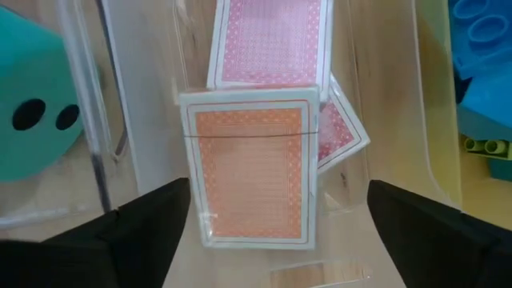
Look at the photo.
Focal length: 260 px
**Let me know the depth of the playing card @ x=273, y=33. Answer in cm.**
Approximately 14.3 cm.

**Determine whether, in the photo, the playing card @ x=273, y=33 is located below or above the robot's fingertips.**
In the photo, the playing card @ x=273, y=33 is above the robot's fingertips.

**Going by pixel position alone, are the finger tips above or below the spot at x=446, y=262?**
The finger tips appear above the spot at x=446, y=262 in the photo.

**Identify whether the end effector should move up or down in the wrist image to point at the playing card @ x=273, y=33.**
Up, toward the playing card @ x=273, y=33.

